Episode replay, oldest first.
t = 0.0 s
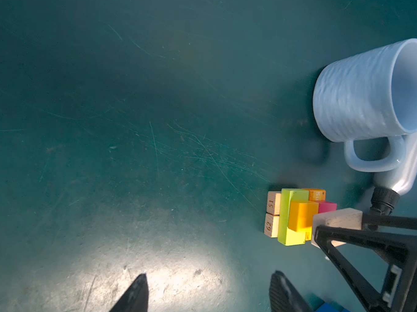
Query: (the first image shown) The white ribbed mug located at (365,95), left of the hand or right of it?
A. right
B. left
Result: A
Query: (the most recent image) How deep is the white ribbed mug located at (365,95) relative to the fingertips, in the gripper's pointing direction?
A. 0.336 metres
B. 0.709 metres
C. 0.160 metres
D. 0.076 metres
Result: C
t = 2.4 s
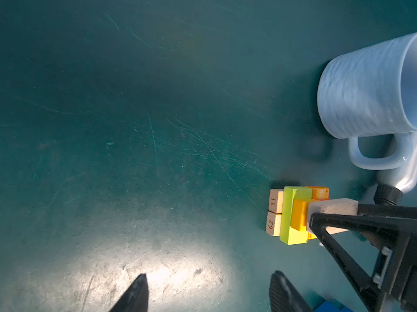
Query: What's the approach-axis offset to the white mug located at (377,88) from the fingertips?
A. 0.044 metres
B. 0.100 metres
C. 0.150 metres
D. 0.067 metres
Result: C
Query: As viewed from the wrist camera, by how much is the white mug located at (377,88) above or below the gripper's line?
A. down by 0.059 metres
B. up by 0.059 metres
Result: B
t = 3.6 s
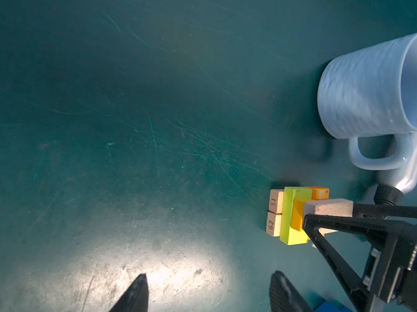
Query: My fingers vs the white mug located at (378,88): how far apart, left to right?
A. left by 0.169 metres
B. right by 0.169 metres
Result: B
